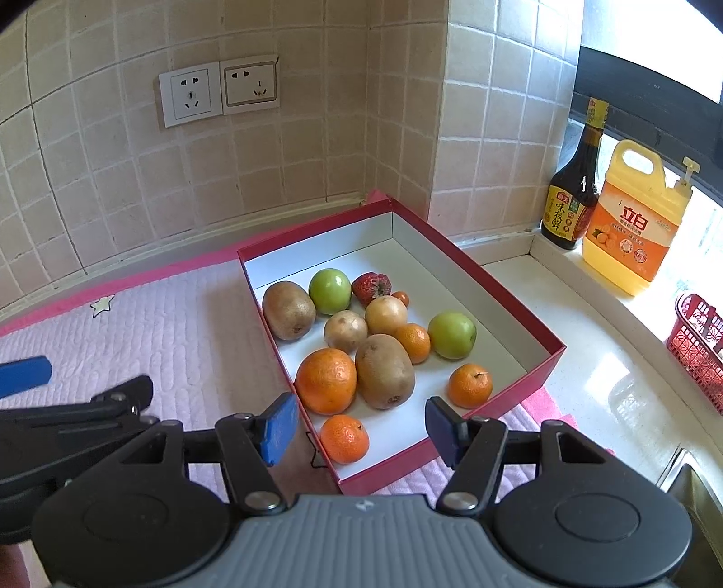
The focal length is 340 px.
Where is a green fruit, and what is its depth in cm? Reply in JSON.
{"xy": [453, 334], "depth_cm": 31.3}
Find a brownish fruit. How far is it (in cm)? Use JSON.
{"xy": [385, 372], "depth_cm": 27.9}
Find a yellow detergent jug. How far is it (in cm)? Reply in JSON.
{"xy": [636, 219], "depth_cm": 35.9}
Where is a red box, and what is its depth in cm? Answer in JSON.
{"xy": [382, 237], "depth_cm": 48.0}
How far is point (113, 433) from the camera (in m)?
0.095
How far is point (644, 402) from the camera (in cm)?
32.7
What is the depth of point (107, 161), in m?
0.349
